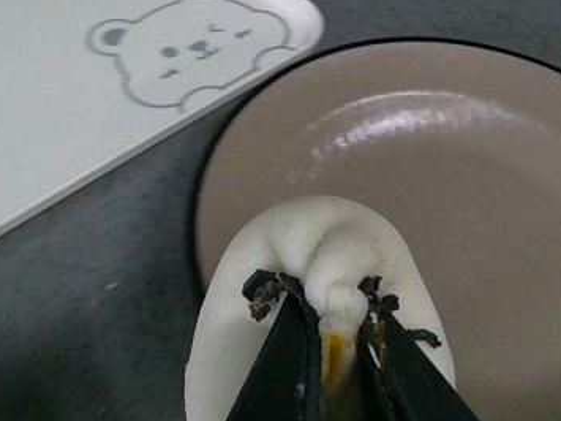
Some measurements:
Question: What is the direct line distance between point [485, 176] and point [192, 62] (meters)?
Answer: I get 0.180 meters.

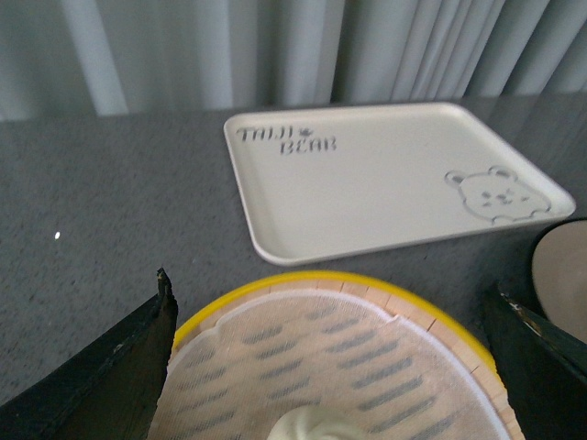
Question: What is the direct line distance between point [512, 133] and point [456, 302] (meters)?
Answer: I get 0.381 meters.

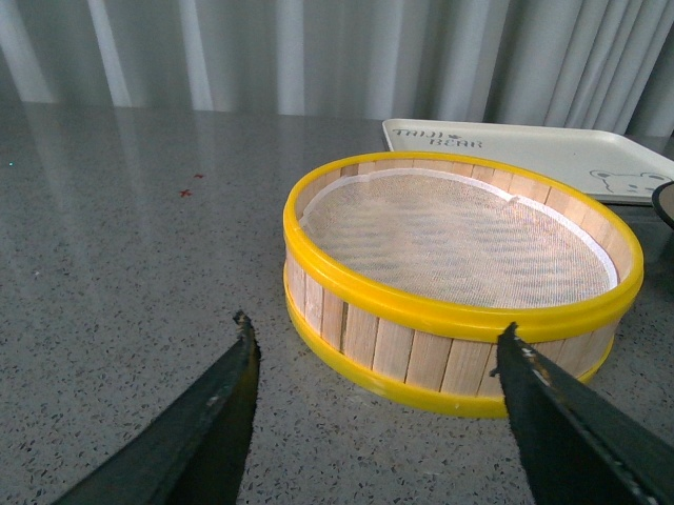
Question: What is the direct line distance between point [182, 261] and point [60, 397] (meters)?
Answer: I get 0.131 meters.

